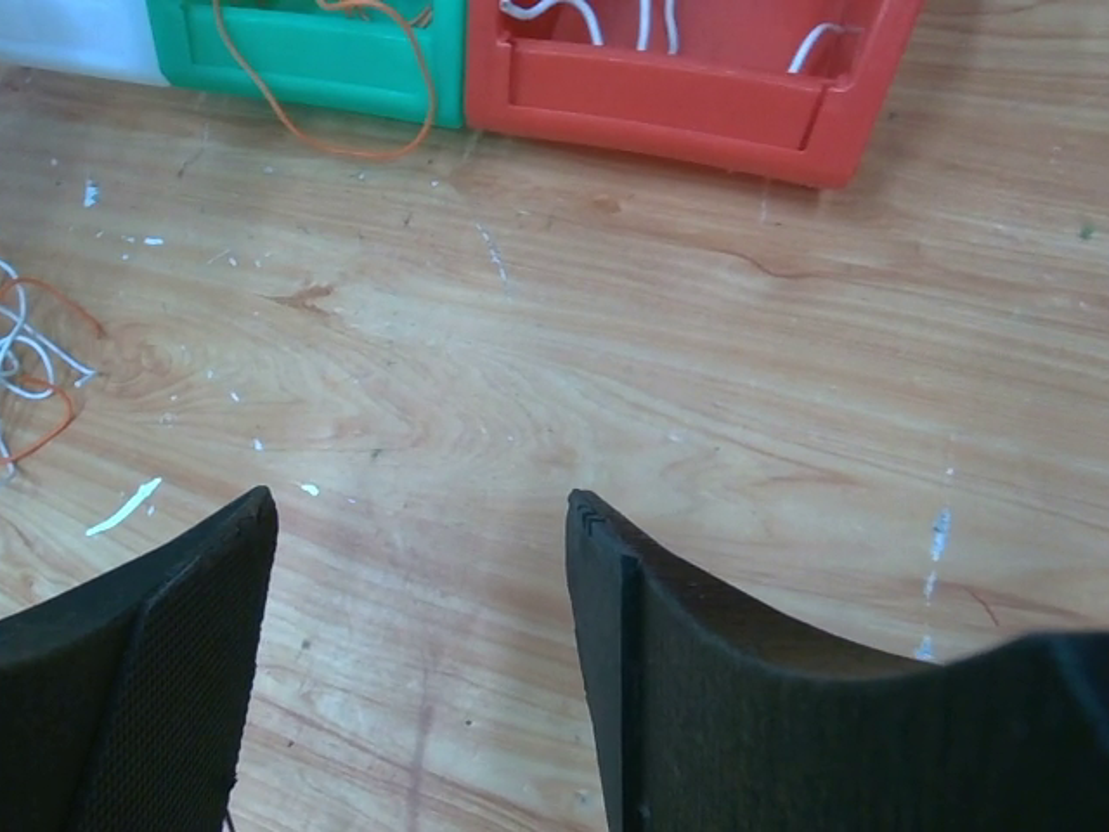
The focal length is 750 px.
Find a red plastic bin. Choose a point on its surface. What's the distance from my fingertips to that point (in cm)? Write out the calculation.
Where the fingertips would meet: at (422, 509), depth ≈ 14.9 cm
Red plastic bin: at (706, 104), depth ≈ 21.7 cm
Forward = object depth - fingertip depth = 21.7 - 14.9 = 6.8 cm
Right of the fingertips ≈ 8.0 cm
Down from the fingertips ≈ -10.9 cm
Straight-line distance = √(forward² + right² + down²) = √(6.8² + 8.0² + (-10.9)²) = 15.1 cm
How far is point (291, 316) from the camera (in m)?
0.273
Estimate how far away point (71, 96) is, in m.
0.328
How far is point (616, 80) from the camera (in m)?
0.222
